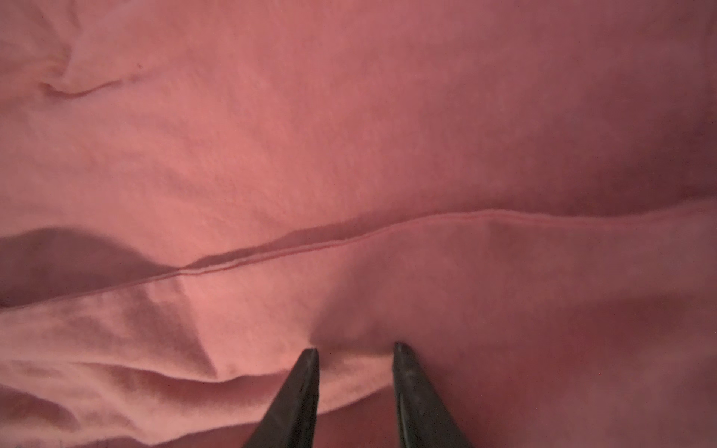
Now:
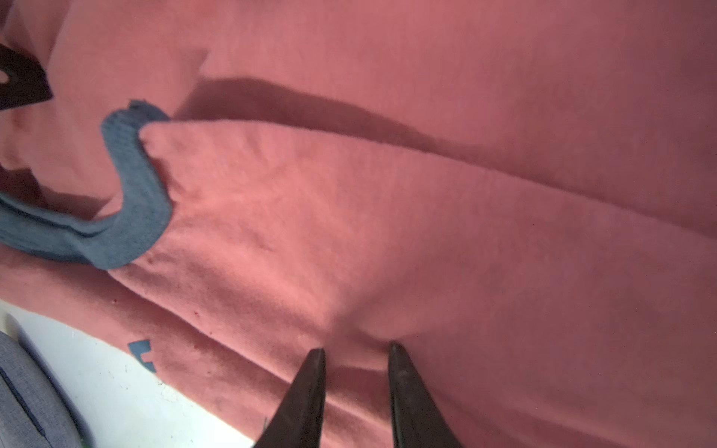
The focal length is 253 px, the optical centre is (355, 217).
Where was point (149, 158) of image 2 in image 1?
out of view
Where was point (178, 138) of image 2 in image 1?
out of view
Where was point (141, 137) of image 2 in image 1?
out of view
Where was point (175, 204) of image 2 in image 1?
out of view
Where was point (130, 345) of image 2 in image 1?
out of view
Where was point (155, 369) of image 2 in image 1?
out of view
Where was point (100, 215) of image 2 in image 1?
out of view
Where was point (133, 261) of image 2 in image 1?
out of view
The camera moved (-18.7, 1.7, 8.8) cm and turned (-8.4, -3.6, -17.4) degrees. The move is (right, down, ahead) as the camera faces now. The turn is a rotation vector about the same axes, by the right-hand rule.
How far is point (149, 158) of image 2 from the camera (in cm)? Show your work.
Match in image 1: out of view, so can't triangulate
Depth ≈ 8.5 cm
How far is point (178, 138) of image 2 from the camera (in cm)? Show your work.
Match in image 1: out of view, so can't triangulate
Depth ≈ 7.9 cm
